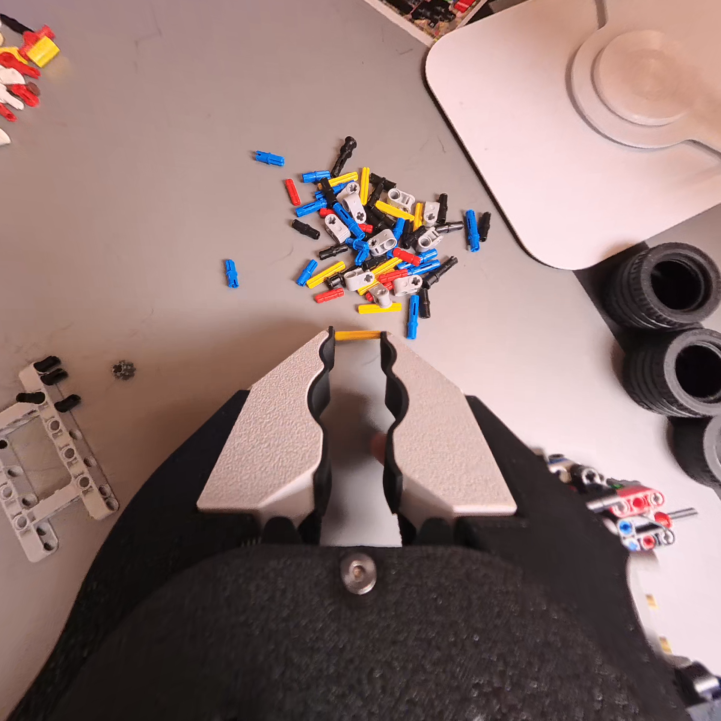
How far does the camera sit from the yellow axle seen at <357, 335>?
around 154 mm
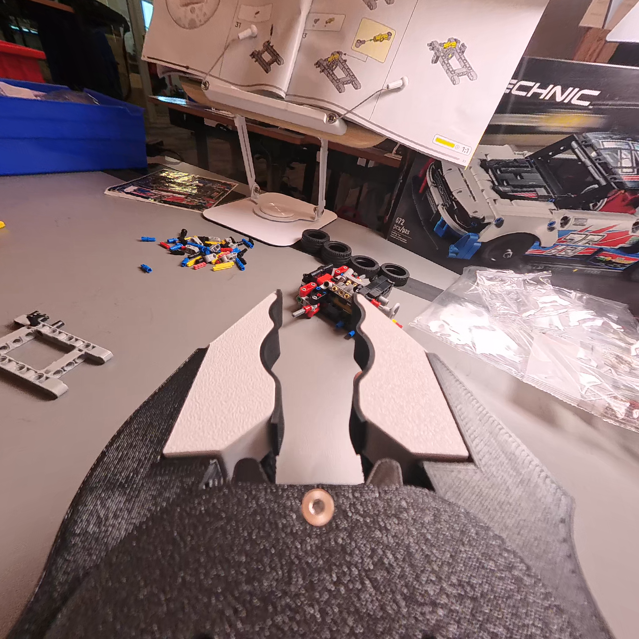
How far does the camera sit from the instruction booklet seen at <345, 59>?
around 314 mm
